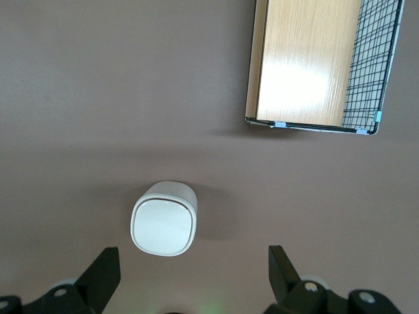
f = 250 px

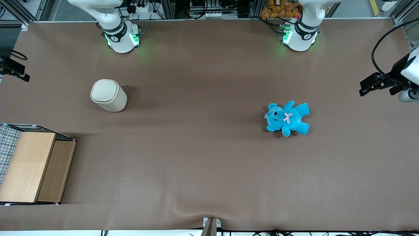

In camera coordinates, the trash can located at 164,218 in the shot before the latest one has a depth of 510 millimeters.
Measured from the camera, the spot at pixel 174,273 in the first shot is 682 millimeters away.
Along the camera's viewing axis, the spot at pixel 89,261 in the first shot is 673 millimeters out.
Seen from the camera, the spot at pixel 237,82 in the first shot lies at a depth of 597 millimeters.
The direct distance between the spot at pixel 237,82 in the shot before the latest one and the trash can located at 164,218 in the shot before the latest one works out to 351 millimeters.
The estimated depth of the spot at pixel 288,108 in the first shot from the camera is 458 millimeters.
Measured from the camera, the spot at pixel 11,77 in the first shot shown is 590 millimeters away.
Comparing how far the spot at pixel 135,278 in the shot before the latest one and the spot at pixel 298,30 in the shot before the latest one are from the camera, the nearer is the spot at pixel 298,30 in the shot before the latest one.
